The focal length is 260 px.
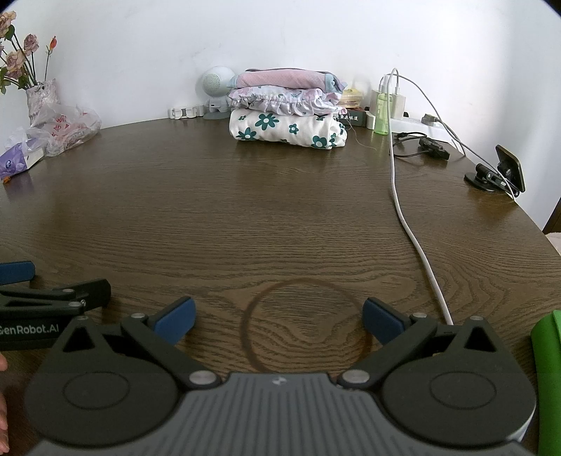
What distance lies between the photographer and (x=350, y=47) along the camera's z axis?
498 millimetres

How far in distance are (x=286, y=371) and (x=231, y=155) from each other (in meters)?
0.321

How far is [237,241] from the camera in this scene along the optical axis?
0.716ft

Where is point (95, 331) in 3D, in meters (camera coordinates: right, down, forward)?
(-0.060, 0.029, 0.063)

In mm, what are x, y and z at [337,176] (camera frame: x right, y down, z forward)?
(65, -81, 318)

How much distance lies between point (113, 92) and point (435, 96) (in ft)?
3.044

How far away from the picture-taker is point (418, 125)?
50.1 centimetres

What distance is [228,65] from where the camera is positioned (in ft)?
1.804

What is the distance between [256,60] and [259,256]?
1.886ft

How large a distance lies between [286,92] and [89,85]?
72.5 centimetres

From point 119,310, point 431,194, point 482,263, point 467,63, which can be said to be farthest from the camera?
point 467,63

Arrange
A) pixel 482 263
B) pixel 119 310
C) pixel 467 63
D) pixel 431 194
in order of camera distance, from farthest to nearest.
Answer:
pixel 467 63 > pixel 431 194 > pixel 482 263 > pixel 119 310

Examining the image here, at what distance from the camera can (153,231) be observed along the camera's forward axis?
0.229m

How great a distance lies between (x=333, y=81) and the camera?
1.073ft

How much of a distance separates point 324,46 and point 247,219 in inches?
21.26

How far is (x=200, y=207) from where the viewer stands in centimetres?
26.0

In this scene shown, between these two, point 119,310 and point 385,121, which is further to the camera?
point 385,121

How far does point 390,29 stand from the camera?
1.466 feet

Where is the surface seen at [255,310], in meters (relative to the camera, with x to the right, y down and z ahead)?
(-0.019, 0.045, 0.164)

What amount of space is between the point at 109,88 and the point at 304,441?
0.911 m

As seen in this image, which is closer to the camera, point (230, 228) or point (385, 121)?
point (230, 228)

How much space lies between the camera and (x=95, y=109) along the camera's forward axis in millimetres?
601
